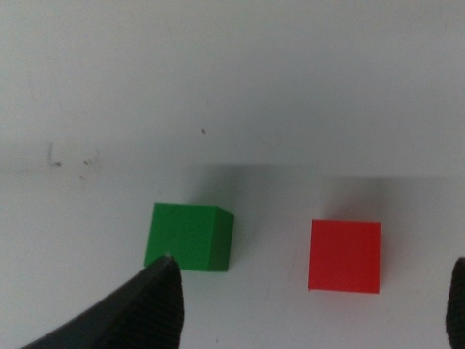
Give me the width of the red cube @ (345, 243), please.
About 4.6 cm
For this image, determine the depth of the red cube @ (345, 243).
About 29.6 cm
